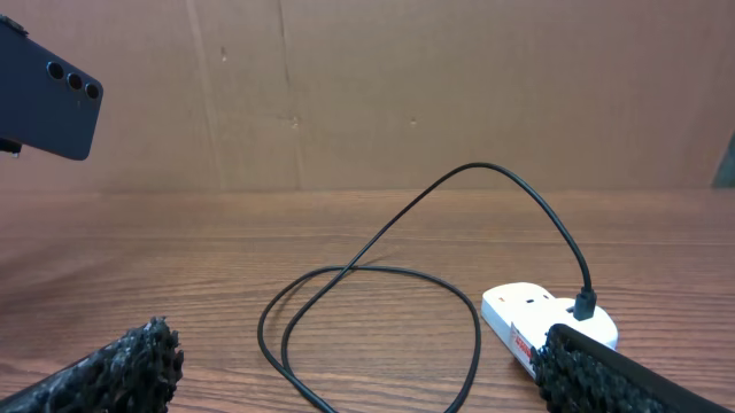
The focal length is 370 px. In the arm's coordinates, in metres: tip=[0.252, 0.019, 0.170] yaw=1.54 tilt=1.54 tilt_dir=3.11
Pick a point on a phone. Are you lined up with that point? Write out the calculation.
Phone: at (52, 93)
Spot straight below the gripper: below the picture
Offset right in the picture ≈ -0.248 m
Offset up in the picture ≈ 0.230 m
Picture right, in the arm's axes = (cos(yaw), sin(yaw)) = (cos(1.54), sin(1.54)) = (0.031, 1.000)
Picture up, in the arm's axes = (-sin(yaw), cos(yaw)) = (-1.000, 0.031)
Move = offset right × picture right + offset up × picture up = -0.248 × (0.031, 1.000) + 0.230 × (-1.000, 0.031) = (-0.238, -0.241) m
Target = tip + move = (0.252, 0.019) + (-0.238, -0.241) = (0.014, -0.222) m
Length of the move = √((-0.238)² + (-0.241)²) = 0.339 m
Lined up (within 0.02 m)? 0.339 ≥ 0.02, so no
